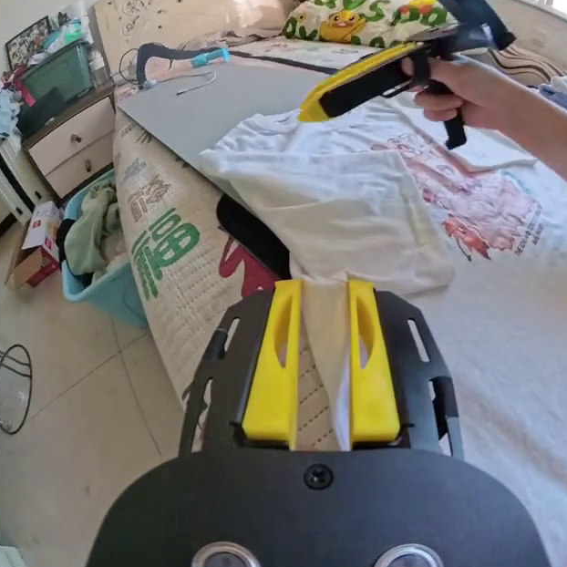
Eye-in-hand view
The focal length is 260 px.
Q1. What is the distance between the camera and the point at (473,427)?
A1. 5.8 in

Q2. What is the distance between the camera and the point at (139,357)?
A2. 33.2 in

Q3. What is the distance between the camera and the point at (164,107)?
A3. 25.6 in

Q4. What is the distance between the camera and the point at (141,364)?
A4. 32.7 in

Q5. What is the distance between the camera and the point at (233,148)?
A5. 15.1 in

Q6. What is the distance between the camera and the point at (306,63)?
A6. 31.8 in

